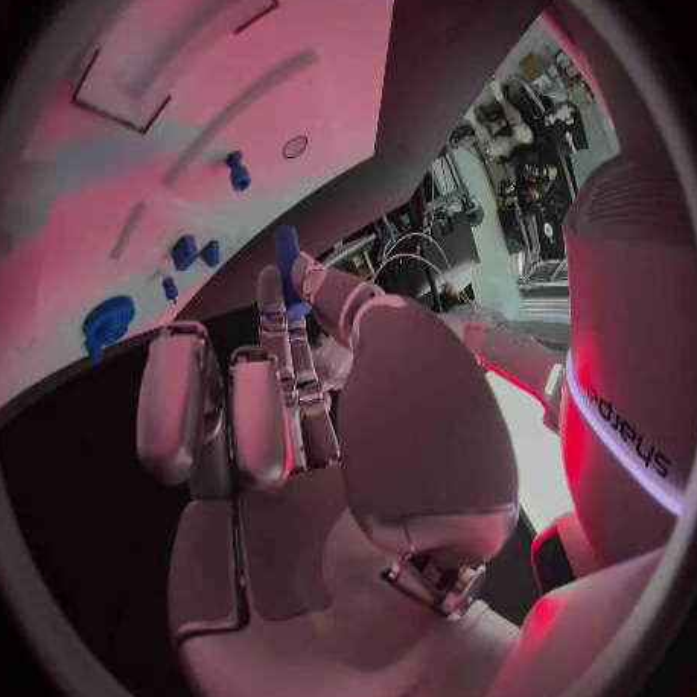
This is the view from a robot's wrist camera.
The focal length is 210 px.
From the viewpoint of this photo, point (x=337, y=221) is 15.1 inches away.
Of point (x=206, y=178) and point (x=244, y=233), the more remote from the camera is point (x=244, y=233).
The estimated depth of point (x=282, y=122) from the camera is 3.9 inches.
